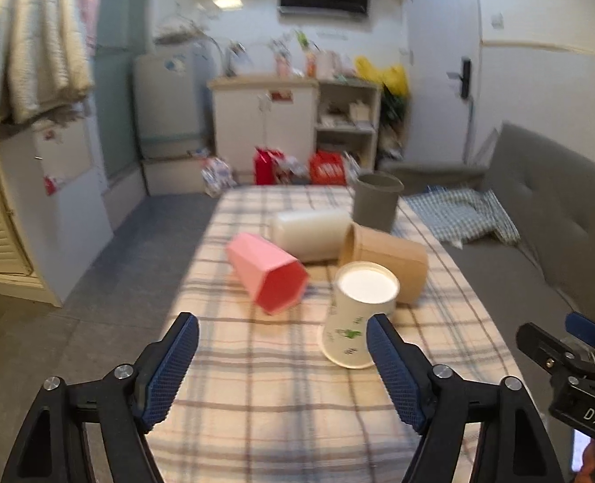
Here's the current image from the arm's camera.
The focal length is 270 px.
What distance is the point at (217, 145) from the camera at? about 1838 mm
Give the depth of the point at (336, 326) relative to the camera. about 230 mm
What's the distance from my viewpoint to the point at (304, 462)? about 159 mm
Give the depth of the point at (311, 247) relative to the camera. about 346 mm
